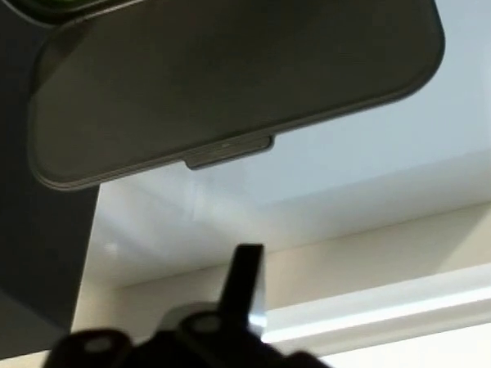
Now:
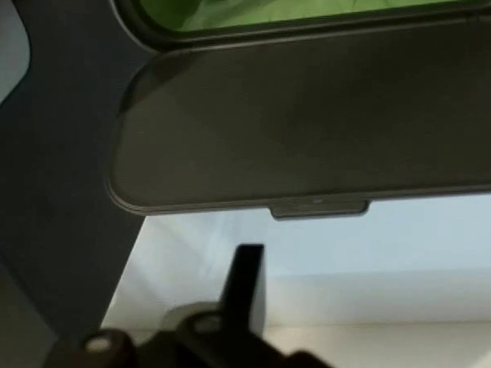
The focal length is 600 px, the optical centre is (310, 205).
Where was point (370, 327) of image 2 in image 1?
[352, 237]
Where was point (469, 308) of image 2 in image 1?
[441, 200]
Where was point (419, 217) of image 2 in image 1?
[373, 125]
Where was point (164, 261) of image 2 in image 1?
[144, 217]
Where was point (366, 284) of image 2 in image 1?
[338, 197]
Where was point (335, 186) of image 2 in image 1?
[240, 126]
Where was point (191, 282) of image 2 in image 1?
[177, 231]
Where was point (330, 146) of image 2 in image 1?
[230, 89]
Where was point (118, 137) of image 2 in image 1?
[33, 120]
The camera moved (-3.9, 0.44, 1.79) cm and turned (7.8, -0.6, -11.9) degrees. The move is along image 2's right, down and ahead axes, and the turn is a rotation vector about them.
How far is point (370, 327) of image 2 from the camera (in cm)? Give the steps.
In image 1: (352, 237)
Lens distortion: small
Corrected for the turn = (352, 237) rotated by (-7.8, 0.6, 11.9) degrees = (343, 328)
Disparity in x = 343 − 370 = -27 px
Pixels from centre = 343 − 310 = 33 px
Depth = (focal length × move right − pixels from centre × move ahead) / disparity = (600 × (-3.9) − 33 × 1.79) / (-27) = (-2340 − 59.07) / (-27) = -2399.07 / (-27) = 88.9 cm
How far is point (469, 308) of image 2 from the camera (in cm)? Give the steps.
In image 1: (441, 200)
Lens distortion: small
Corrected for the turn = (441, 200) rotated by (-7.8, 0.6, 11.9) degrees = (439, 310)
Disparity in x = 439 − 469 = -30 px
Pixels from centre = 439 − 310 = 129 px
Depth = (focal length × move right − pixels from centre × move ahead) / disparity = (600 × (-3.9) − 129 × 1.79) / (-30) = (-2340 − 230.91) / (-30) = -2570.91 / (-30) = 85.7 cm
